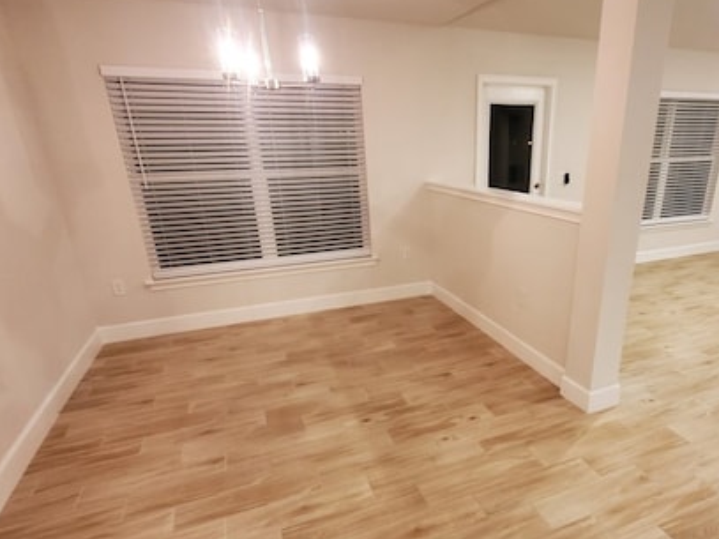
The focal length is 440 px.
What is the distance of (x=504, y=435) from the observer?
2136 millimetres

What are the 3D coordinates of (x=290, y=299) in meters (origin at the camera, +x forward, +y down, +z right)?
(4.17, 0.30, -0.57)

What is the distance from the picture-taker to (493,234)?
3.16 m

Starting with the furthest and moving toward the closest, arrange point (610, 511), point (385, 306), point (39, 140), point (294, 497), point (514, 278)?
point (385, 306) > point (39, 140) > point (514, 278) > point (294, 497) > point (610, 511)

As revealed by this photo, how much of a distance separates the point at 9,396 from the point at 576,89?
514 cm

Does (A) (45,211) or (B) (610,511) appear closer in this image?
(B) (610,511)

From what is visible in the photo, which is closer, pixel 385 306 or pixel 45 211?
pixel 45 211

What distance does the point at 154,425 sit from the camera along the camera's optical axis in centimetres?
265

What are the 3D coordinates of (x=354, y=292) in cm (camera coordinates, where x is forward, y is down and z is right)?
(427, 24, 0)

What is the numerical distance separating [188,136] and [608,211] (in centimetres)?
310

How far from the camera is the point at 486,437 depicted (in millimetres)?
2145

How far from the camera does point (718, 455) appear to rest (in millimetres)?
1778

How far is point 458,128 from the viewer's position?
420 centimetres

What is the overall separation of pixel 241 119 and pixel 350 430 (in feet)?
8.63

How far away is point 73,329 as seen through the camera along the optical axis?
3.37 metres

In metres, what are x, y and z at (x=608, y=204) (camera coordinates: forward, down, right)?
(1.98, -0.31, 1.22)

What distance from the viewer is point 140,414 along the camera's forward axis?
2774 mm

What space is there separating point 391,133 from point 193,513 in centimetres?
324

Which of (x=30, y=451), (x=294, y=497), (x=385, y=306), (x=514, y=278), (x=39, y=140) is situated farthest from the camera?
(x=385, y=306)

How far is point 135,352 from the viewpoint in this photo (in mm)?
3660

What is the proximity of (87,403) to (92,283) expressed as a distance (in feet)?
3.71

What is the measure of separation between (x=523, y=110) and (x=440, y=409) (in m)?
3.43

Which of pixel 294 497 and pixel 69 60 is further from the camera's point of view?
pixel 69 60
